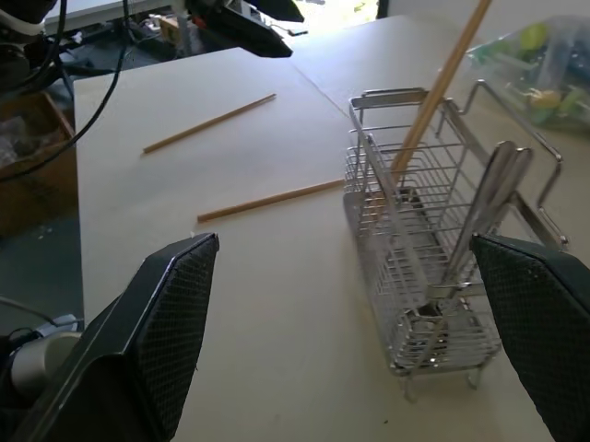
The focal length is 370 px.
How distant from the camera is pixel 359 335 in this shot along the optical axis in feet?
1.041

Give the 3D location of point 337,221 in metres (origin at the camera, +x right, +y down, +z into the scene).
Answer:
(0.054, 0.001, 0.416)

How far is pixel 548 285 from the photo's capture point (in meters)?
0.069

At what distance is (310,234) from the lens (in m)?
0.404

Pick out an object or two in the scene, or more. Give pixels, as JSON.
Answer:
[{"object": "metal spoon", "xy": [479, 231]}]

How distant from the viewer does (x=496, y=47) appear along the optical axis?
0.546 meters

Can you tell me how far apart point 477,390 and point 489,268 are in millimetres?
240

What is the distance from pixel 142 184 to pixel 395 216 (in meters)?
0.358

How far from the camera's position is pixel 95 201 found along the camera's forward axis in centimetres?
45.1

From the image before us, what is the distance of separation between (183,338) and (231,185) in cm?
39.9

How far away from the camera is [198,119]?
57.0cm

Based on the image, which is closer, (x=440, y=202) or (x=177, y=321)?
(x=177, y=321)

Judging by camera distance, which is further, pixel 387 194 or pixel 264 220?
pixel 264 220

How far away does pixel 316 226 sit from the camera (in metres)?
0.411

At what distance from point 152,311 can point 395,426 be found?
10.36 inches

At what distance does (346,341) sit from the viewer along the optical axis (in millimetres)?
314

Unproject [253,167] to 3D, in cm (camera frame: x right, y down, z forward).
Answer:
(-4.8, -7.2, 48.7)

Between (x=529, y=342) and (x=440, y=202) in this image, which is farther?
(x=440, y=202)
